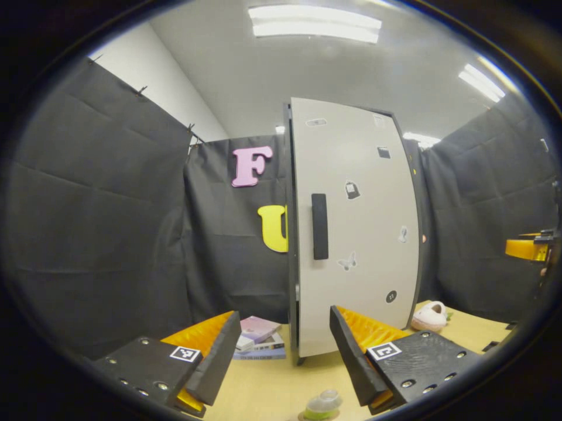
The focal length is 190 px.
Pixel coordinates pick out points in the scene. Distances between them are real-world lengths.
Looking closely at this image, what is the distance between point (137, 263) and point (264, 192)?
2.092ft

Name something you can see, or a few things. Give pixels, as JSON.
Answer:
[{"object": "black handle", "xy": [319, 226]}, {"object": "wooden table", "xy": [268, 386]}, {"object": "pink slipper", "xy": [429, 316]}, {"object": "round coaster", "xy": [306, 417]}]

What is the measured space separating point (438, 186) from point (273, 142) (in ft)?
2.376

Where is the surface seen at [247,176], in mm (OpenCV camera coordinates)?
(-148, -171, 817)

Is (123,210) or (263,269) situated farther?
(263,269)

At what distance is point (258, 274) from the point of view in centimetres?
75.2

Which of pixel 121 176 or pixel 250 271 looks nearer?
pixel 121 176

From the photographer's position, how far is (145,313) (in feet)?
1.641

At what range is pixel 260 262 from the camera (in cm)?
75.9

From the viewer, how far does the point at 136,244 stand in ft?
1.816

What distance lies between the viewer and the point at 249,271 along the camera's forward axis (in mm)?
750

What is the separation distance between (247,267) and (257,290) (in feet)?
0.417

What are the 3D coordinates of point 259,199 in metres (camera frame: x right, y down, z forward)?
(-0.094, -0.053, 0.796)

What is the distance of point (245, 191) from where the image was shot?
79.4 centimetres

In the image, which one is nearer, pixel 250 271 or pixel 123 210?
pixel 123 210

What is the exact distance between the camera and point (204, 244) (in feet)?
2.436

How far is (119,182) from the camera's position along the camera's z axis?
482 mm

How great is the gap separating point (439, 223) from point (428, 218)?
0.047m
